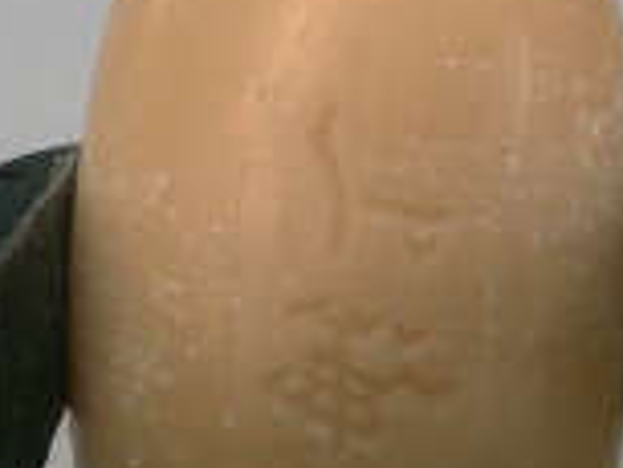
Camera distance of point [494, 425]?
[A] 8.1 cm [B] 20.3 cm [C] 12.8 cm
[A]
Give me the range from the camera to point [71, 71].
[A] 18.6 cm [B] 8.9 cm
[A]
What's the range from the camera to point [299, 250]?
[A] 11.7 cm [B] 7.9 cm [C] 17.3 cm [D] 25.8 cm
[B]
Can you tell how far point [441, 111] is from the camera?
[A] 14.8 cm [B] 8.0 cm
[B]
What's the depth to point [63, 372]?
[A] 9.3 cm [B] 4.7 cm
[A]
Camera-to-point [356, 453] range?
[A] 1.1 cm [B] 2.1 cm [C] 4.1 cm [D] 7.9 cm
[D]
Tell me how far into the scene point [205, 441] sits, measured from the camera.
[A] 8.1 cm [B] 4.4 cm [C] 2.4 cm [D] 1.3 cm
[A]
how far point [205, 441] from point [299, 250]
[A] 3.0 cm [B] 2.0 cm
[B]
